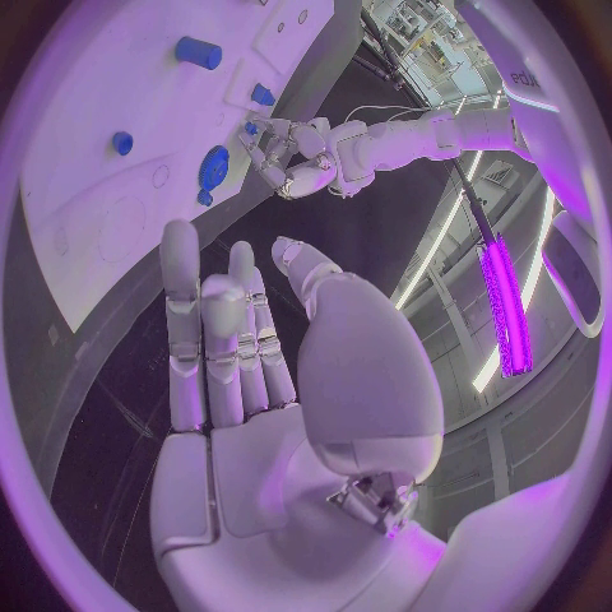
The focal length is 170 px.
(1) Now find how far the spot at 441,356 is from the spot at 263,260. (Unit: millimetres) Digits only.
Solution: 2459
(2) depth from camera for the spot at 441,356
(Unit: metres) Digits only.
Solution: 1.882
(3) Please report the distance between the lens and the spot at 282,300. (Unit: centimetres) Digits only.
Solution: 99.6
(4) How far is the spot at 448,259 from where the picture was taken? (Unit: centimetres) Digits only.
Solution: 209.9
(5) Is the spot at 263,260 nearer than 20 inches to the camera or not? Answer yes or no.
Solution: no
